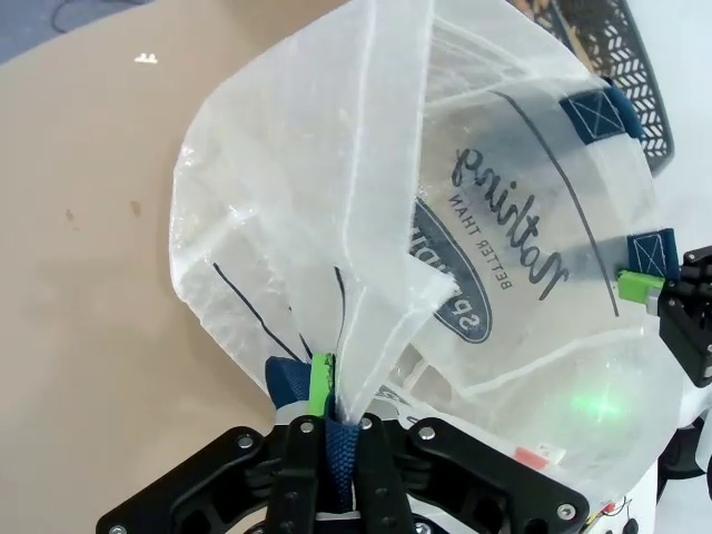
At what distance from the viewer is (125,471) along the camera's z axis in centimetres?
27.2

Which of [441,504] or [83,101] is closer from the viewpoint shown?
[441,504]

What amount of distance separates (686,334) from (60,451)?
0.443 metres

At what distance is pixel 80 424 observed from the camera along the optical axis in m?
0.257

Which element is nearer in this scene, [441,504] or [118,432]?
[441,504]

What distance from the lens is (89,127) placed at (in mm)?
258

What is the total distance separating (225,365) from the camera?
0.315m

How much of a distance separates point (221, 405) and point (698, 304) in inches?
13.84

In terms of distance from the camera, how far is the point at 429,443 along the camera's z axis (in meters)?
0.100

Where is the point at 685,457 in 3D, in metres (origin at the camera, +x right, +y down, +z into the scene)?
(1.482, 0.784, 1.297)

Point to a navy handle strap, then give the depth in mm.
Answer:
(340, 445), 101 mm

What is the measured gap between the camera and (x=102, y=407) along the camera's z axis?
0.267 meters

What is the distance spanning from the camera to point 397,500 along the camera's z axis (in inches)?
3.03

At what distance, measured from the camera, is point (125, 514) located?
6.9cm

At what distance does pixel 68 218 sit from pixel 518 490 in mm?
337

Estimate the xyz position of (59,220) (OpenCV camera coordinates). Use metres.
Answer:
(-0.241, -0.053, 0.251)

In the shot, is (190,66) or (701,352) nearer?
(701,352)

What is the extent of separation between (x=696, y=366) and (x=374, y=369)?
0.173m
